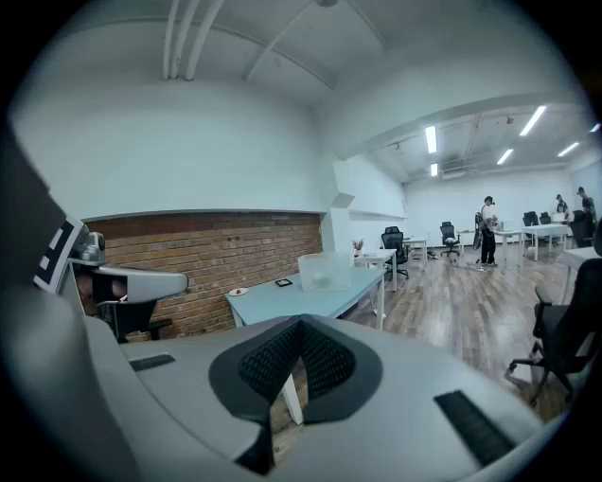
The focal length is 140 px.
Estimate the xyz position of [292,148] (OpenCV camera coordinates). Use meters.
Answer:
(-0.091, -1.032, 1.420)

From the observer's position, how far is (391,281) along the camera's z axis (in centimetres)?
258.3

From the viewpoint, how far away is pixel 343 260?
876 millimetres

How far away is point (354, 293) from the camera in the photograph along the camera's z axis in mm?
828

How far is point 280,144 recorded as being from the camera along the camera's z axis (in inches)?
51.84

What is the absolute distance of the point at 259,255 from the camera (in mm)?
1262

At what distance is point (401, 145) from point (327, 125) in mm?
2308

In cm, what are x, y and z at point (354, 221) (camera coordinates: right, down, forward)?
(93.2, -34.7, 237.9)

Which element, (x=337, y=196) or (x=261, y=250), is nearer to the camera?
(x=261, y=250)

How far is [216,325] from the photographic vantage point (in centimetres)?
95.3

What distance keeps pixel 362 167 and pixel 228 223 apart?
2681 mm

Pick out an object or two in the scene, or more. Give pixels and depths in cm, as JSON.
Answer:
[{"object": "basket", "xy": [326, 270], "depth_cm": 89.7}]

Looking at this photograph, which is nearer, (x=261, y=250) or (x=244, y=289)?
(x=244, y=289)

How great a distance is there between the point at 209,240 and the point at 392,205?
14.302 ft

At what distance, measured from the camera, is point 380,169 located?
333.5 cm

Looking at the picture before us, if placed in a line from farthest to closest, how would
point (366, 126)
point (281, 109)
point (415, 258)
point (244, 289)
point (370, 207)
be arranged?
point (415, 258)
point (370, 207)
point (281, 109)
point (366, 126)
point (244, 289)

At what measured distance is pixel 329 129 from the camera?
1.55 metres

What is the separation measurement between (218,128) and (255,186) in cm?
61.2
